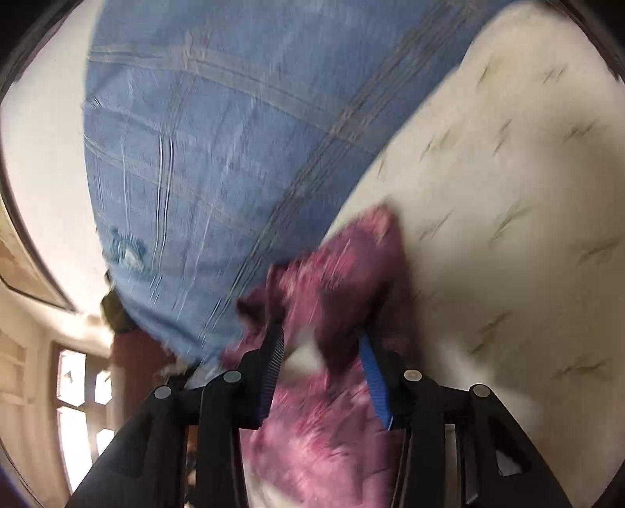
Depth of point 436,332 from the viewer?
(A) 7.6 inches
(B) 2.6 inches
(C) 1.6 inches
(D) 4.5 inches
(D)

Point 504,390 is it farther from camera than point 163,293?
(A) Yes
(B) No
(B)

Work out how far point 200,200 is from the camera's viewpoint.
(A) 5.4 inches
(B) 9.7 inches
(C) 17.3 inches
(B)

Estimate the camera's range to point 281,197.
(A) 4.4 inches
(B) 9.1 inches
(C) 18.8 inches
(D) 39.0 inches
(B)

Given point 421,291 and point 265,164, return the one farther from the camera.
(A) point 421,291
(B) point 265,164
(B)

